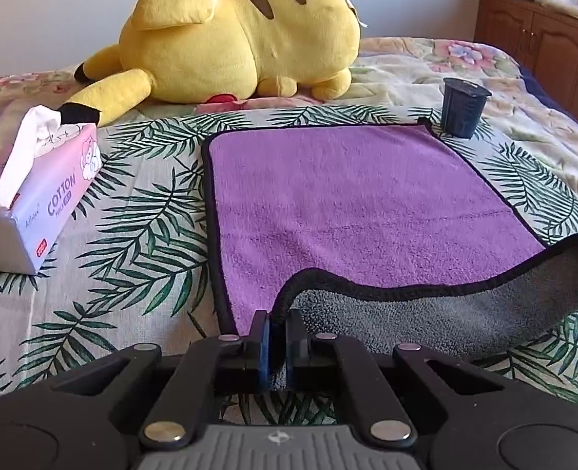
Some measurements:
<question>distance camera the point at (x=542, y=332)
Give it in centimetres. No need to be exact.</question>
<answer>20 centimetres</answer>
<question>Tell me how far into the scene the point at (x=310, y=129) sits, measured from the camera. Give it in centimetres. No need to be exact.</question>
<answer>41 centimetres</answer>
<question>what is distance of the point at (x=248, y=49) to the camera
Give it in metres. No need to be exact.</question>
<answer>0.50 metres</answer>
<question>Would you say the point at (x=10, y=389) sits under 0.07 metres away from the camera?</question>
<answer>nope</answer>
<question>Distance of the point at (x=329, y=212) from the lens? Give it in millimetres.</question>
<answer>297 millimetres</answer>
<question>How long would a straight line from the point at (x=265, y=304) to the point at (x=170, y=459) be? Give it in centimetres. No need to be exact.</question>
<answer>17 centimetres</answer>
